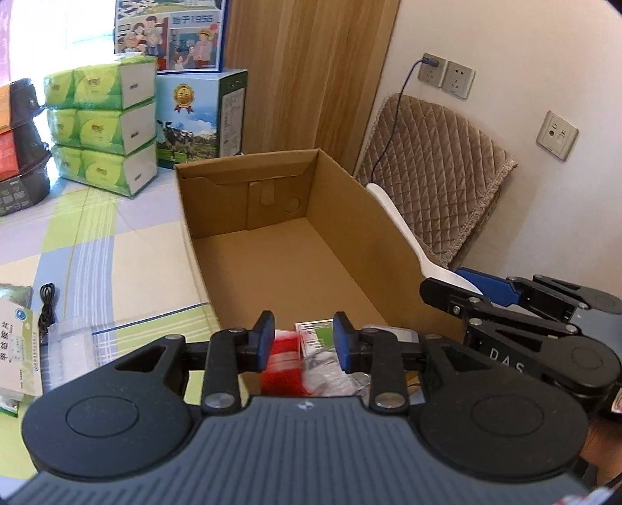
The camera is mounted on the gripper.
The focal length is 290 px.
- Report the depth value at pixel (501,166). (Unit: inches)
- about 20.1 in
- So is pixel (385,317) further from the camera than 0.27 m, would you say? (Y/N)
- Y
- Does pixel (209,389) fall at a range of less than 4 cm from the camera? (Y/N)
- N
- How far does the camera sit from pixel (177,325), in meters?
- about 0.313 m
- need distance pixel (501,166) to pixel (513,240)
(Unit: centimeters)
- about 19.7 cm
